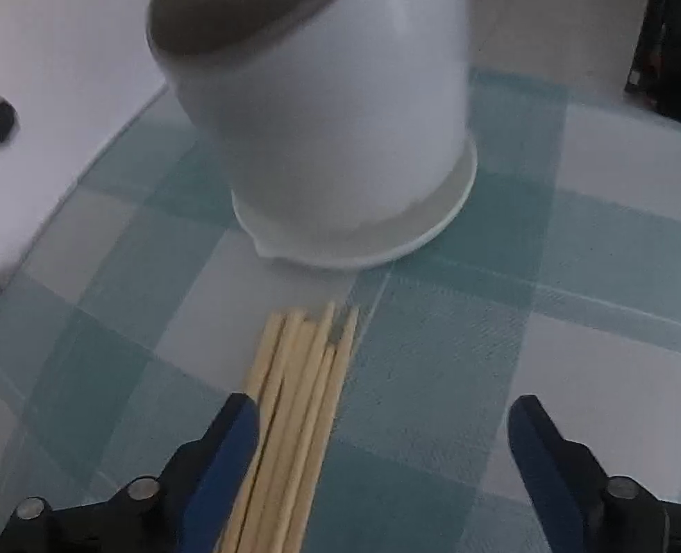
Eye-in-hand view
What distance separates the point at x=628, y=370 from the camera? Tell me briefly.
Answer:
That's 13.0 cm.
the camera and the point at x=589, y=148 more than 8.7 cm apart?
Answer:
Yep
Depth to the point at x=387, y=190, please. Tell me briefly.
Answer:
Around 14.4 cm.
Ranking the point at x=516, y=342 and the point at x=666, y=147 by distance from the camera, which comes out farther? Tell me briefly.
Answer:
My answer is the point at x=666, y=147.
For this photo, is the point at x=230, y=327 or the point at x=123, y=86 closer to the camera? Tell me briefly.
Answer:
That's the point at x=230, y=327.
